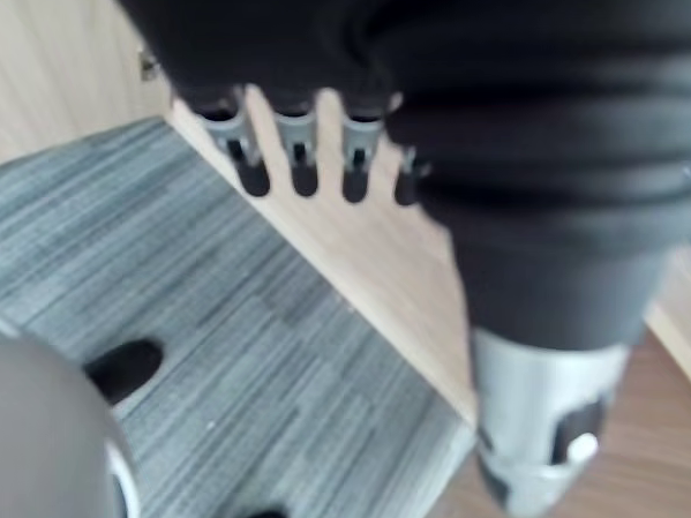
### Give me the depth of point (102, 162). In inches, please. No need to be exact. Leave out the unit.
21

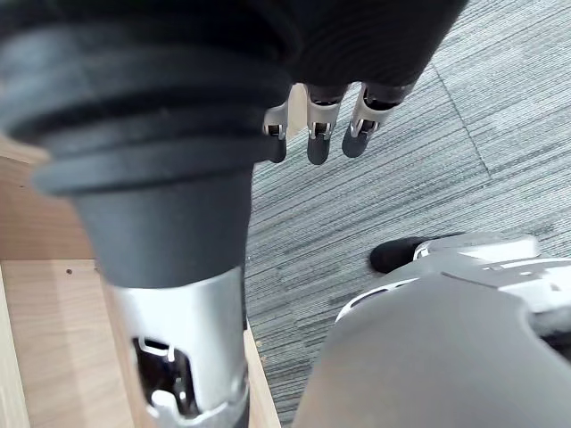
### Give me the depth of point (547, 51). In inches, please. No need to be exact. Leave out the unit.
19

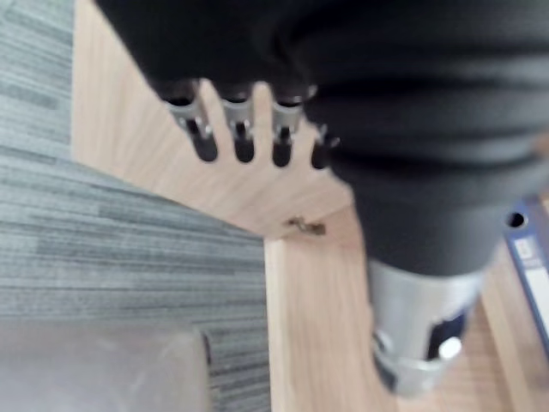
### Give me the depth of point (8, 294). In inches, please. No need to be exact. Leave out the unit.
14

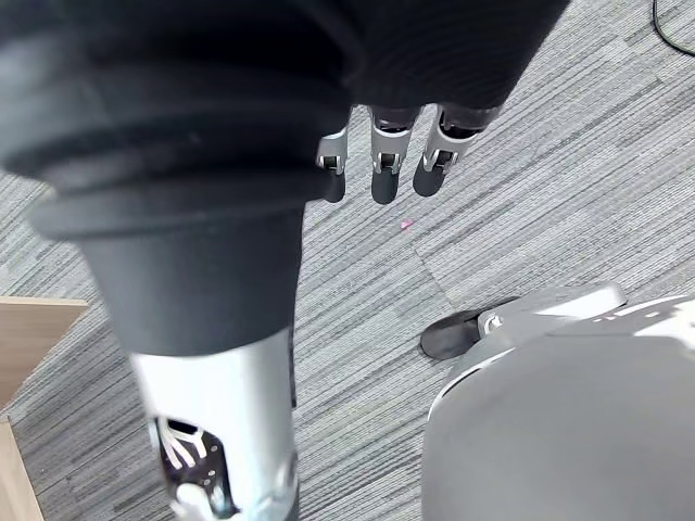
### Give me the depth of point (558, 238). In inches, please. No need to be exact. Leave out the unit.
21

